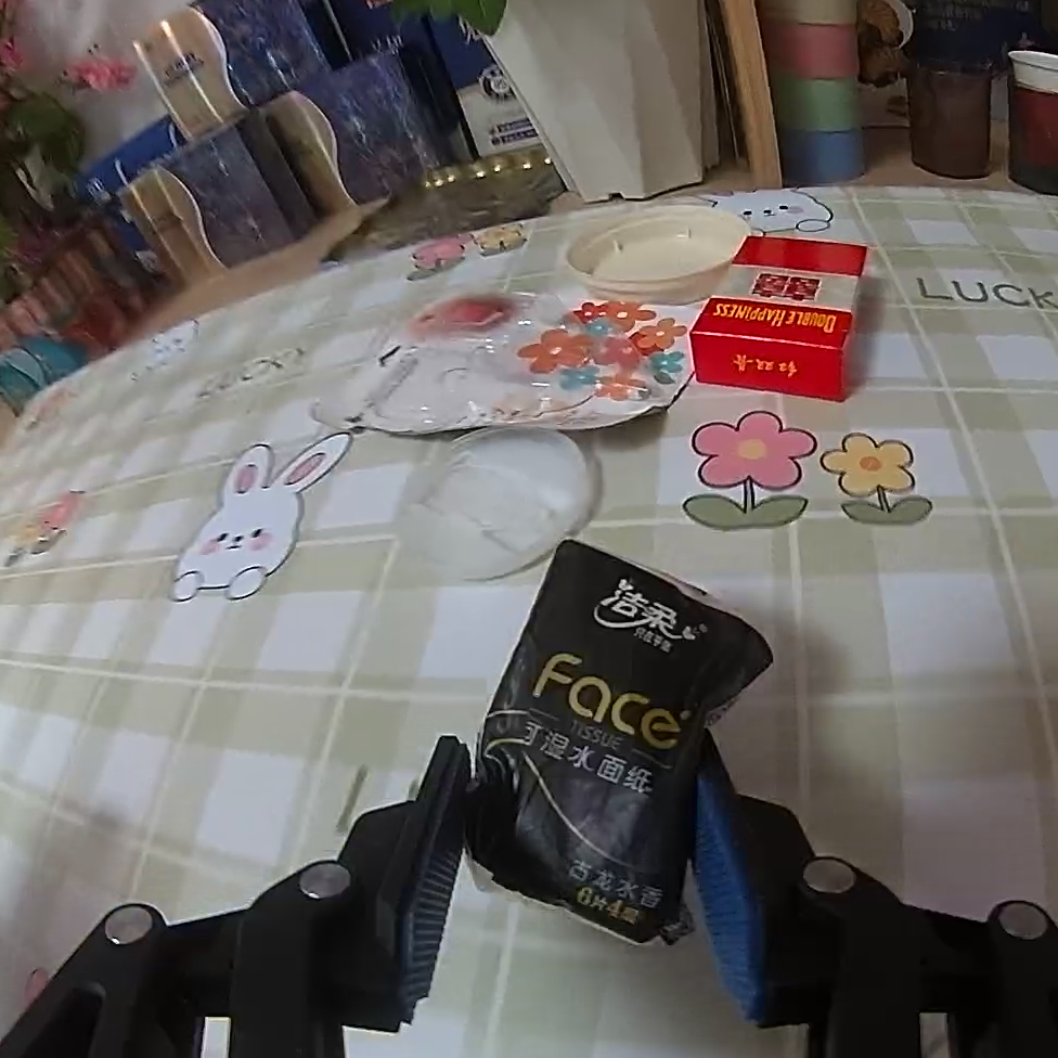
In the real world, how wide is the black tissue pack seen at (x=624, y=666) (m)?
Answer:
0.037 m.
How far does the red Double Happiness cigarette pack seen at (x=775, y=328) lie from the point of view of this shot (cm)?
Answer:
21.5 cm.
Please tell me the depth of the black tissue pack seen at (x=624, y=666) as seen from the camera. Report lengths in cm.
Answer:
11.5 cm.
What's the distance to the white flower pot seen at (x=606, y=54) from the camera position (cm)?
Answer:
33.0 cm.
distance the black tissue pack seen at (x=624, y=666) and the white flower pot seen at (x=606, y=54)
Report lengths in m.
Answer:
0.420 m.
